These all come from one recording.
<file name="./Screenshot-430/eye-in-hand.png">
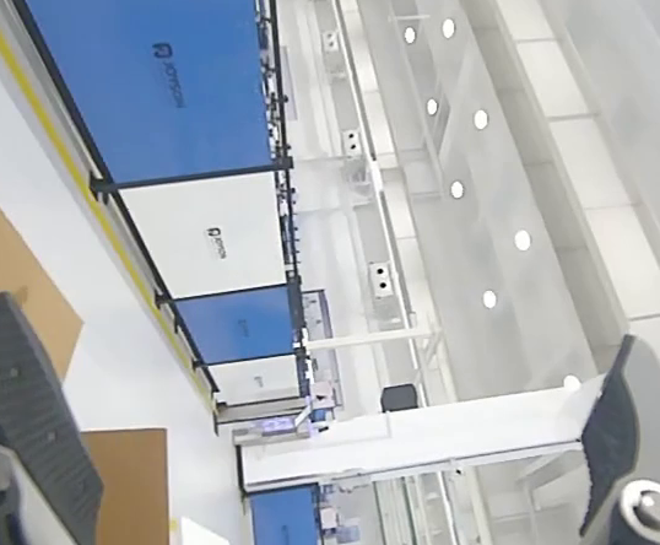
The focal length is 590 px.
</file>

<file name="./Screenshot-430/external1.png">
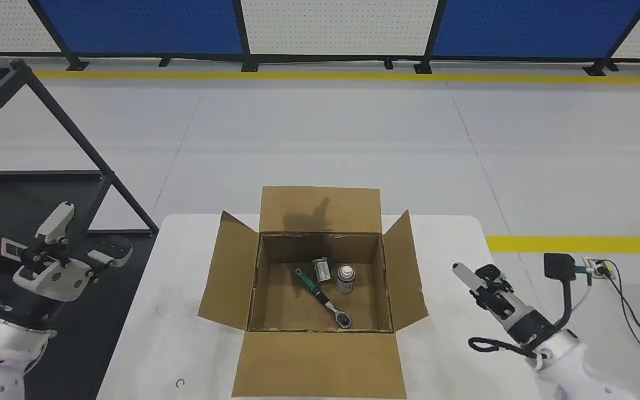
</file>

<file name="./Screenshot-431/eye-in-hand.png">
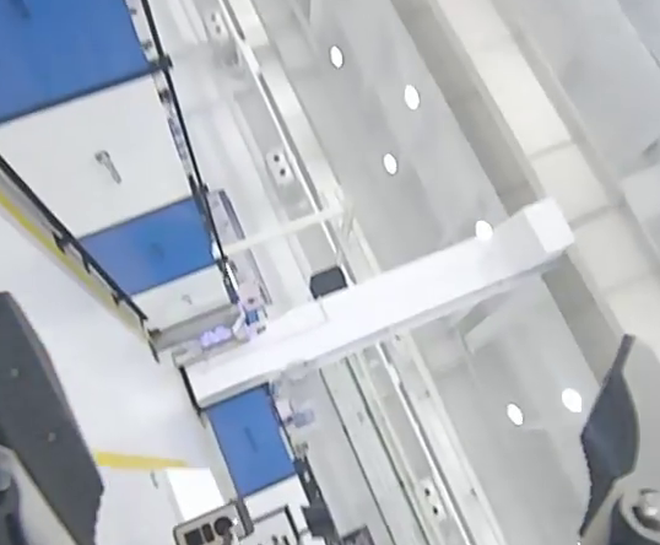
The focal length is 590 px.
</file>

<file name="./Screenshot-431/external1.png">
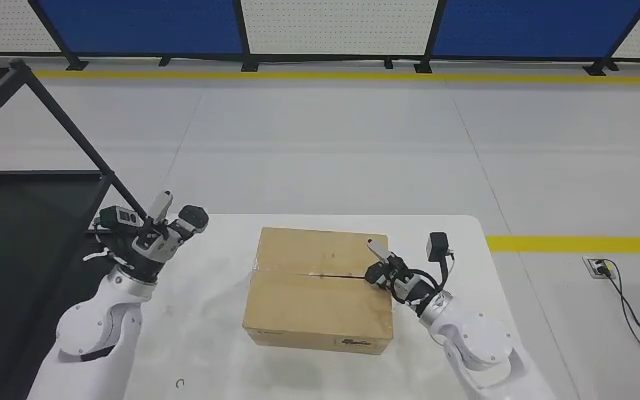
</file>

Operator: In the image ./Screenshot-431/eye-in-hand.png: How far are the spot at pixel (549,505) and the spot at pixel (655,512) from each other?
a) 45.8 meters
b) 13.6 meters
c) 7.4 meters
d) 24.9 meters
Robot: c
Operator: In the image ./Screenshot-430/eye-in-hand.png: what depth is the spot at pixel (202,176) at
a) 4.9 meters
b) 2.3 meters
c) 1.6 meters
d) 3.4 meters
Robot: d
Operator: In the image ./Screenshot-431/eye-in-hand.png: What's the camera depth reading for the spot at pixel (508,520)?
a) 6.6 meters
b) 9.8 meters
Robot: a
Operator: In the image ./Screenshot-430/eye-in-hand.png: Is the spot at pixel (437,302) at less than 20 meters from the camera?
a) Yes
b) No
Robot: a
